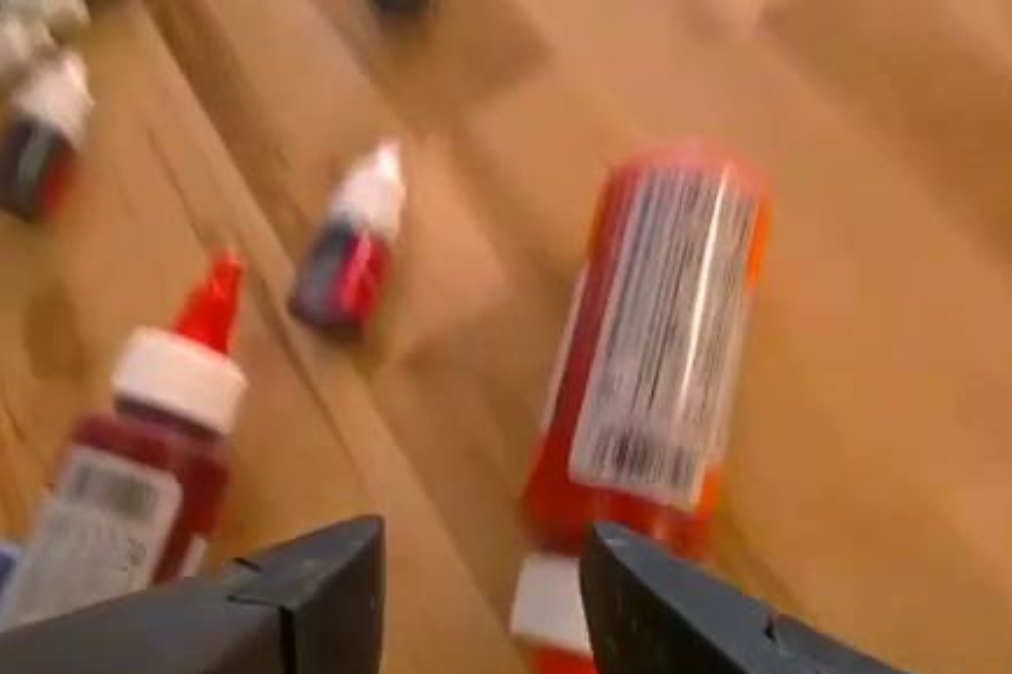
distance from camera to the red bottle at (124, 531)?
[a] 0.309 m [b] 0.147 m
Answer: b
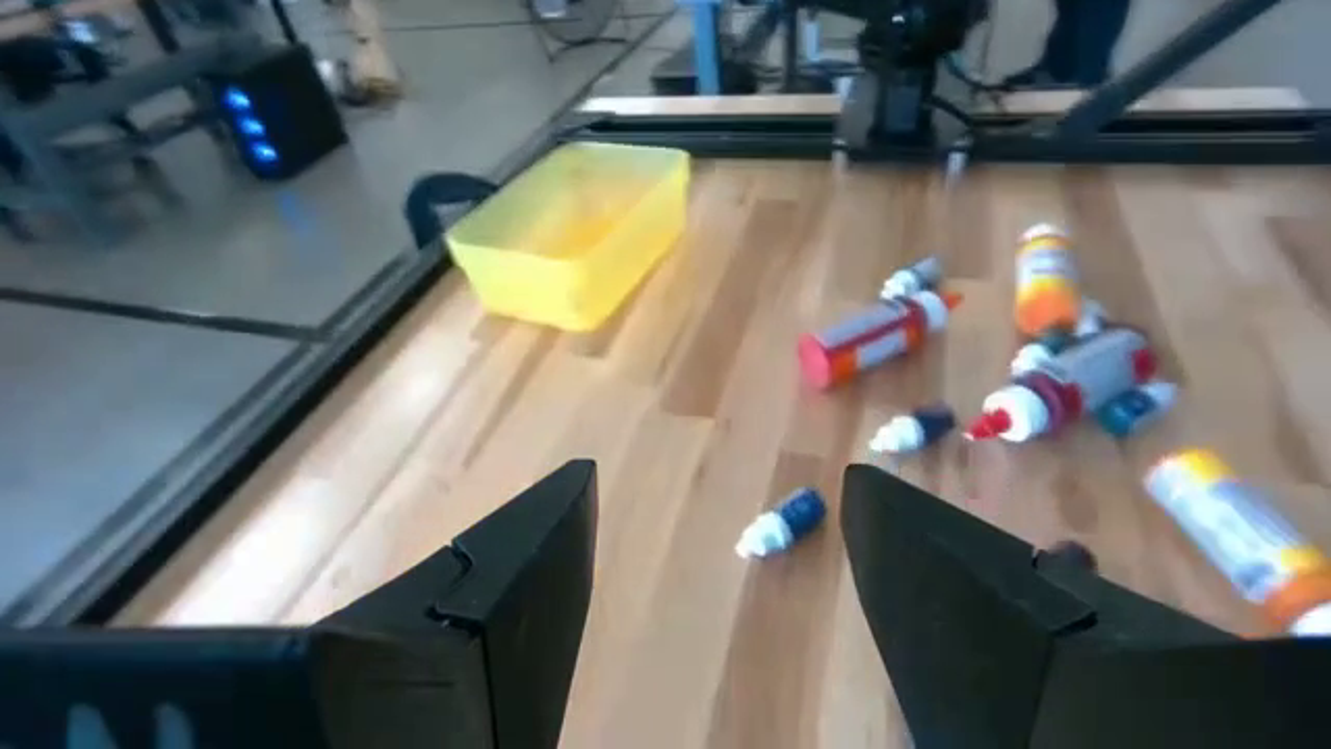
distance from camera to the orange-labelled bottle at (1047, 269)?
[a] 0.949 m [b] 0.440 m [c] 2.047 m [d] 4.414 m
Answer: b
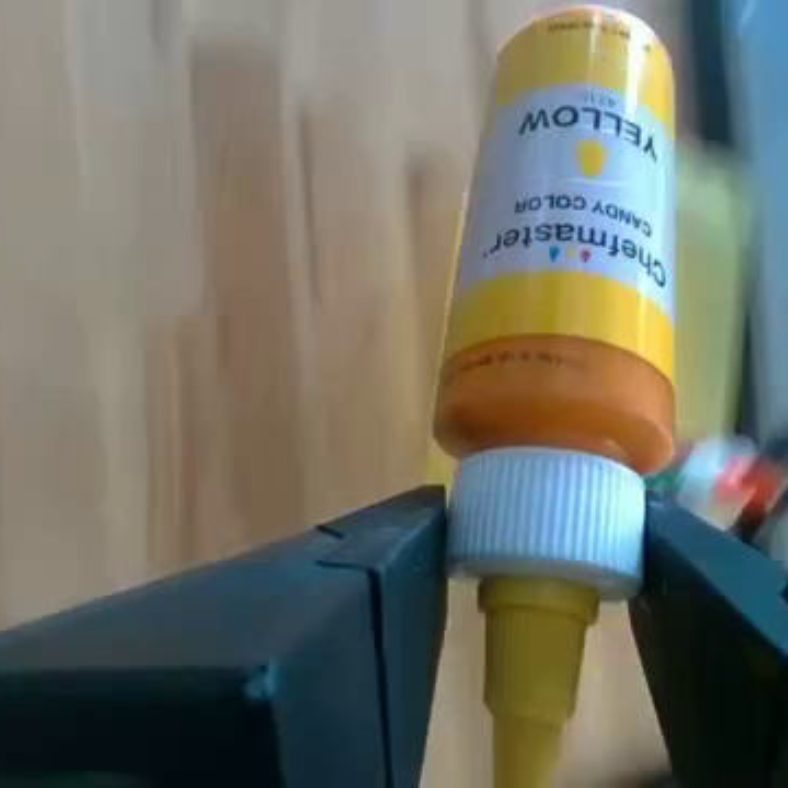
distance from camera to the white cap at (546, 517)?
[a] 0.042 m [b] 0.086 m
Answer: b
